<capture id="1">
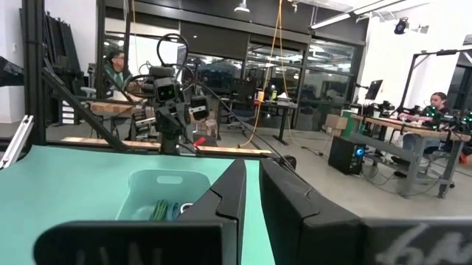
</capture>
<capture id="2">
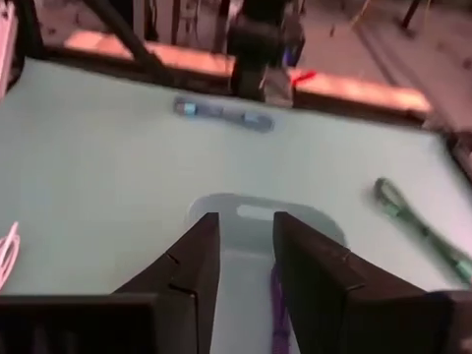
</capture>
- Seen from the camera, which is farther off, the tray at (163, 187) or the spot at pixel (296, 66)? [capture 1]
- The spot at pixel (296, 66) is farther.
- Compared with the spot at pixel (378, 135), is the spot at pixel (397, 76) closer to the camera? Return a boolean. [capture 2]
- False
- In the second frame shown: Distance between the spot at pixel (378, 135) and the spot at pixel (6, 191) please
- Straight line: 54 centimeters.
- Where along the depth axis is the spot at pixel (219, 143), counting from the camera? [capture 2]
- Depth: 45 centimeters.
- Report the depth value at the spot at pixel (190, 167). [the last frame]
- It's roughly 41 centimeters from the lens.
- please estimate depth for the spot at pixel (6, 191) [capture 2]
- 33 centimeters.
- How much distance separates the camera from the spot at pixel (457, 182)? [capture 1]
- 339 centimeters.
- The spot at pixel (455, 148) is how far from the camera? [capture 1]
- Maybe 272 centimeters.
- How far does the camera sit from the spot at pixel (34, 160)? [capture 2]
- Somewhere near 37 centimeters.
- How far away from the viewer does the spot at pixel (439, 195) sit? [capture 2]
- 46 centimeters from the camera.
